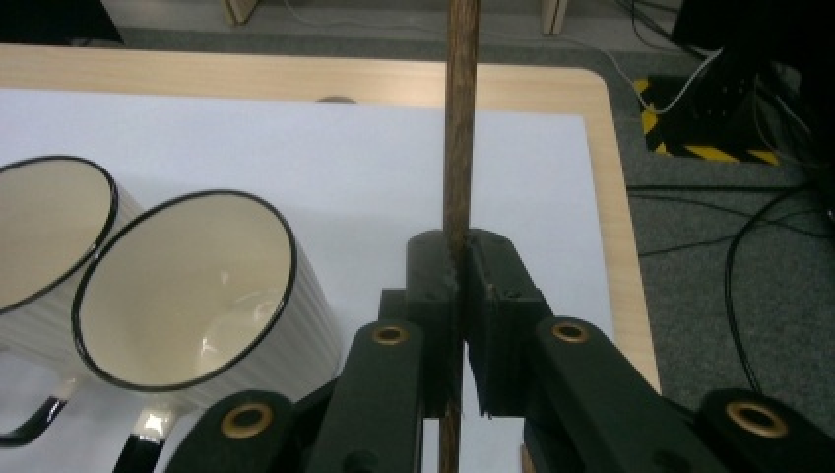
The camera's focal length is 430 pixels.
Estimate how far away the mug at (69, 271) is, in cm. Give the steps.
Actual span ≈ 12.1 cm
Endpoints: (69, 156), (69, 397)
Span in the image = 397 - 156 = 241 px
Distance from the camera = focal length * actual span / span in the image = 430 * 12.1 / 241 = 21.6 cm
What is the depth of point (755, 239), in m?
1.059
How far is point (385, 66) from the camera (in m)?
0.429
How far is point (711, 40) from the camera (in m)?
1.187
